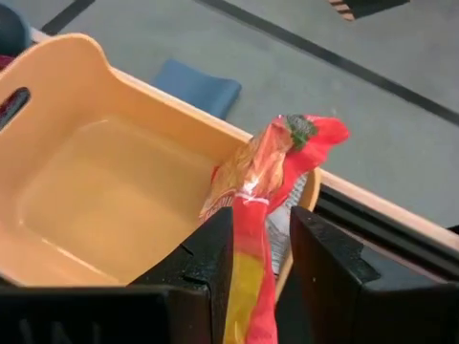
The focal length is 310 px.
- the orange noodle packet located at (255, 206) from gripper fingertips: 2 cm
